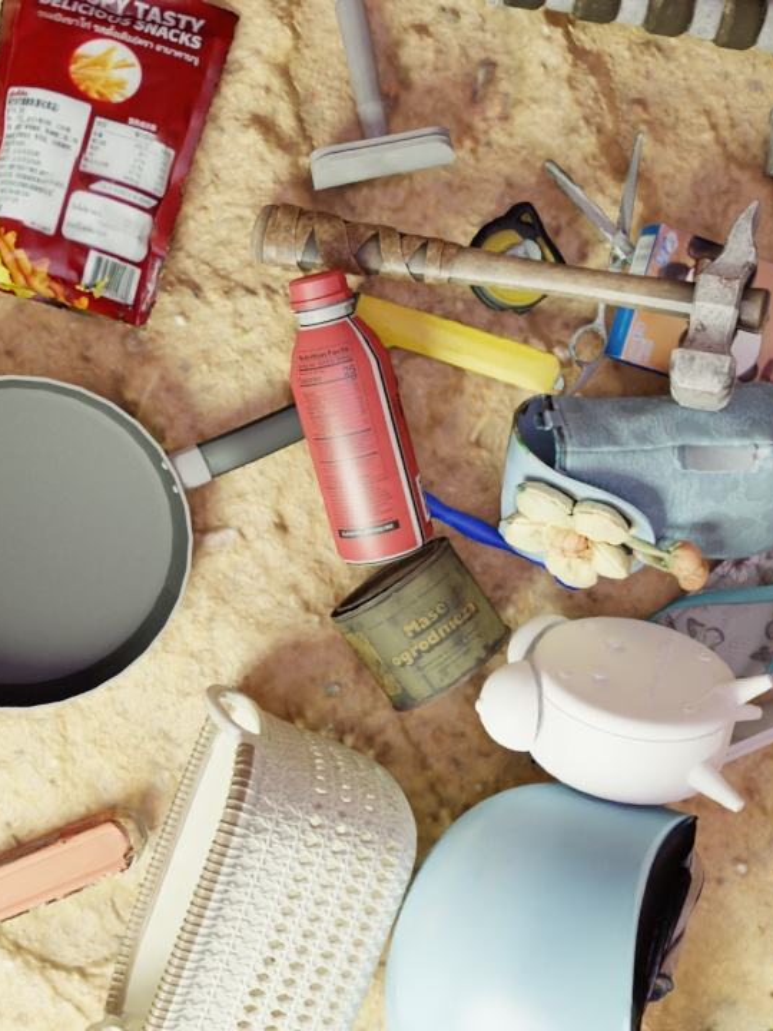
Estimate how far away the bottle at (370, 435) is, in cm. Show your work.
Opposite edges: (315, 273), (388, 563)
Physical size across the line of sight ~ 18.3 cm
Size in pixels = sqrt((388 - 315)**2 + (563 - 273)**2) = 299 px
Focal length ~ 1310 px
Distance from the camera = focal length * physical size / size in pixels = 1310 * 18.3 / 299 = 80.2 cm
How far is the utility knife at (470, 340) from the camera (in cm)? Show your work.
Opposite edges: (355, 312), (562, 376)
Physical size across the line of sight ~ 13.8 cm
Size in pixels = sqrt((562 - 355)**2 + (376 - 312)**2) = 217 px
Distance from the camera = focal length * physical size / size in pixels = 1310 * 13.8 / 217 = 83.3 cm
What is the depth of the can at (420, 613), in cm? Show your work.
Opposite edges: (365, 666), (481, 588)
Physical size across the line of sight ~ 8.8 cm
Size in pixels = sqrt((481 - 365)**2 + (666 - 588)**2) = 140 px
Distance from the camera = focal length * physical size / size in pixels = 1310 * 8.8 / 140 = 82.3 cm
